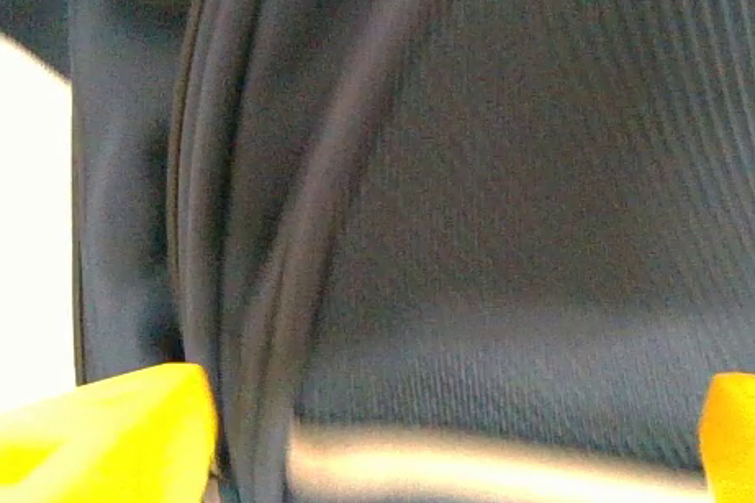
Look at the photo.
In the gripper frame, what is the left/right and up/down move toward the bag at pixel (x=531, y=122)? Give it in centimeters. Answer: right 1.1cm / up 3.4cm
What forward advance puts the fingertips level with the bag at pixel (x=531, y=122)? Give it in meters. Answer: 0.028m
